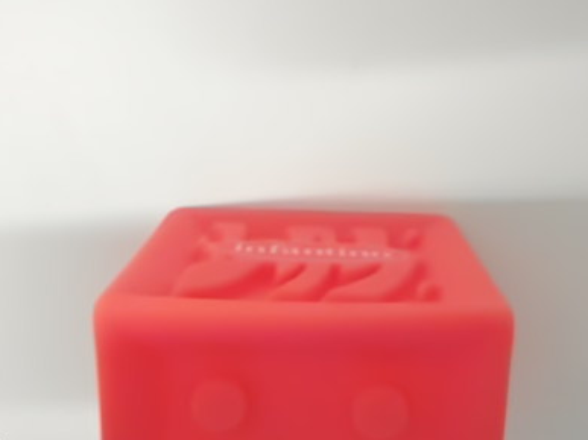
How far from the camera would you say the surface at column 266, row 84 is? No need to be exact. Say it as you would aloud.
Five inches.
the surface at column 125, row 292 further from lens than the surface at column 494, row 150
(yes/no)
No.
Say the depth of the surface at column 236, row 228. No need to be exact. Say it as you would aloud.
Five inches.
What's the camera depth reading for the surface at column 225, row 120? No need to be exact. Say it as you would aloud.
Six inches.
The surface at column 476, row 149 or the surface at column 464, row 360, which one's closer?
The surface at column 464, row 360.
